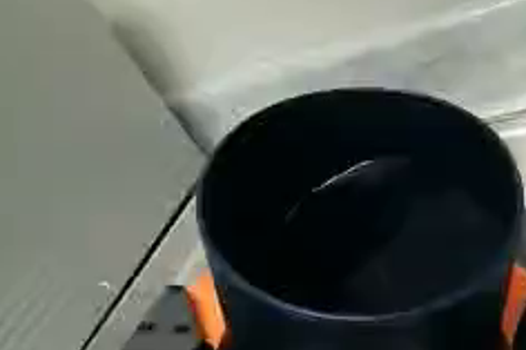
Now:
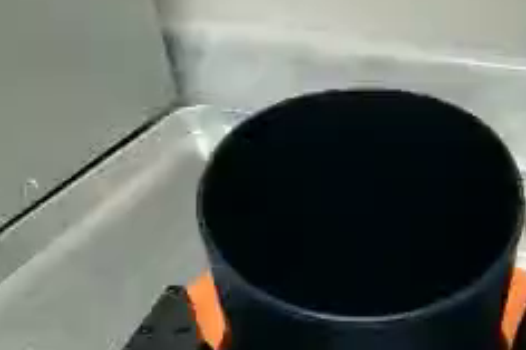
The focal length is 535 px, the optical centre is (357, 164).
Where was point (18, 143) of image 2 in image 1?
[78, 255]
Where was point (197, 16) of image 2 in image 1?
[198, 82]
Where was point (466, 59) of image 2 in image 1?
[448, 16]
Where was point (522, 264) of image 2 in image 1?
out of view
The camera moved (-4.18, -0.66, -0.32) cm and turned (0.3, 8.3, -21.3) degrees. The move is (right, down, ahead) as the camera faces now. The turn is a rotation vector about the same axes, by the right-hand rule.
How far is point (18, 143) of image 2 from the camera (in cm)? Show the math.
Same point in image 1: (78, 255)
Lens distortion: small
Without the rotation = (78, 255) rotated by (-0.3, -8.3, 21.3) degrees = (-45, 134)
Parallax in x = -45 - 18 = -63 px
Pixels from centre = -45 - 357 = -402 px
Depth = (focal length * move right - pixels from centre * move ahead) / parallax = (535 * (-4.18) - (-402) * (-0.32)) / (-63) = (-2236.3 - 128.64) / (-63) = -2364.94 / (-63) = 37.5 cm
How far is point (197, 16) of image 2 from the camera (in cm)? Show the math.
Same point in image 1: (198, 82)
Lens distortion: small
Without the rotation = (198, 82) rotated by (-0.3, -8.3, 21.3) degrees = (155, 11)
Parallax in x = 155 - 197 = -42 px
Pixels from centre = 155 - 357 = -202 px
Depth = (focal length * move right - pixels from centre * move ahead) / parallax = (535 * (-4.18) - (-202) * (-0.32)) / (-42) = (-2236.3 - 64.64) / (-42) = -2300.94 / (-42) = 54.8 cm
